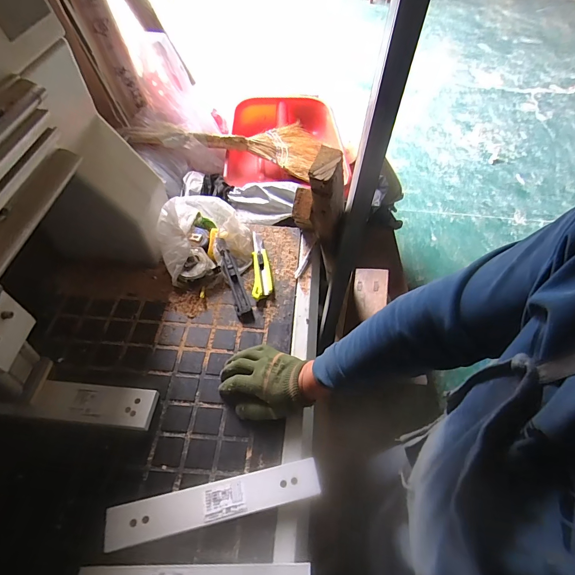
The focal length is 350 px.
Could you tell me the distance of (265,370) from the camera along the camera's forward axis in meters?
0.583

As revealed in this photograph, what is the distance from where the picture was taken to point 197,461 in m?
0.557

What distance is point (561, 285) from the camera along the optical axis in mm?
234

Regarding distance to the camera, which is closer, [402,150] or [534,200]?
[534,200]

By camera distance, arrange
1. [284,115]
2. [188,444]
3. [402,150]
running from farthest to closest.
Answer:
[402,150] > [284,115] > [188,444]

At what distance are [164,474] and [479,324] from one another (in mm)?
494

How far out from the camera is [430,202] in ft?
7.510

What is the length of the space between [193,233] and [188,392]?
0.353 meters

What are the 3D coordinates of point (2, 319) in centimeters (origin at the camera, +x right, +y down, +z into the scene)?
(-31.7, 3.6, 41.0)

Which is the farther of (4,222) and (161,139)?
(161,139)

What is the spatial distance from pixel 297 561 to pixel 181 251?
0.561 metres

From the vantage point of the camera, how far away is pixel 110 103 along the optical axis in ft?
4.415

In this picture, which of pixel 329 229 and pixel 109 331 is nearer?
pixel 109 331

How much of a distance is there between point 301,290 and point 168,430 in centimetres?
36.4

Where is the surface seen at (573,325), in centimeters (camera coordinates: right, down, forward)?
(18.0, 2.3, 21.2)

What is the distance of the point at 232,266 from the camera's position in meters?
0.753

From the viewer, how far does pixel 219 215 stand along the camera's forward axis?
768 millimetres

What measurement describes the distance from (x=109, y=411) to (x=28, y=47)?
530mm

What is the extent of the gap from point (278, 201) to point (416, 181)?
5.434ft

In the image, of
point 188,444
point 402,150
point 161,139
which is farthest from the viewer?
point 402,150

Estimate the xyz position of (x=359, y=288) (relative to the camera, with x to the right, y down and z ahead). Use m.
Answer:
(0.240, 0.002, 1.145)

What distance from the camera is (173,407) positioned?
0.606 metres

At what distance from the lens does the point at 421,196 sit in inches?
91.29
